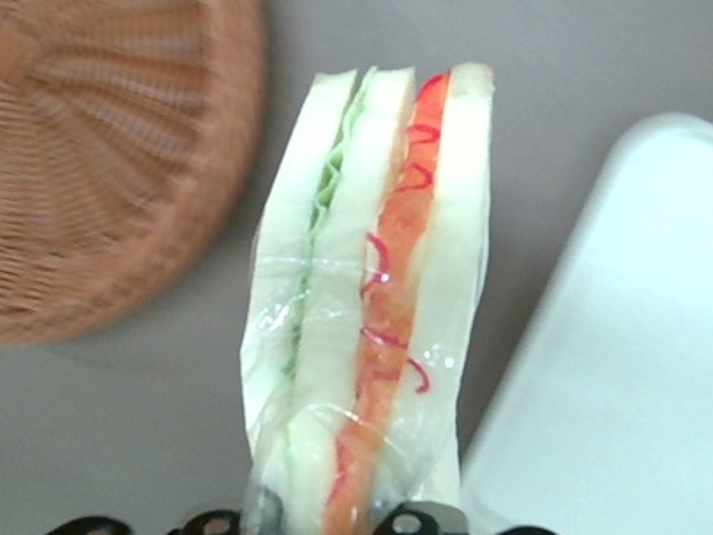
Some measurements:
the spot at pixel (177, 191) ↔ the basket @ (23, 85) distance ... 105 mm.
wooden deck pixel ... Can't see any wooden deck.
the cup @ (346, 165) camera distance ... Not found.
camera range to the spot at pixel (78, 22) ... 361 mm.
